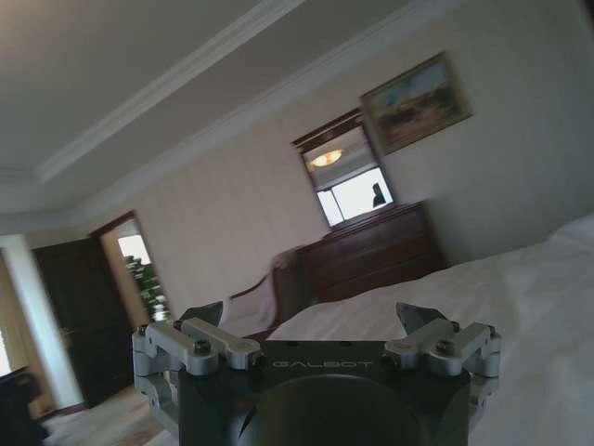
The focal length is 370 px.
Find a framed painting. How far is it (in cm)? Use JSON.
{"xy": [414, 100], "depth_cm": 325.3}
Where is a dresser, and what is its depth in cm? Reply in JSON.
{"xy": [371, 256], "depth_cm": 305.5}
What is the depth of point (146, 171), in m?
4.384
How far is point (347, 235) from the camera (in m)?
3.121
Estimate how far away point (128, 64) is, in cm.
264.6
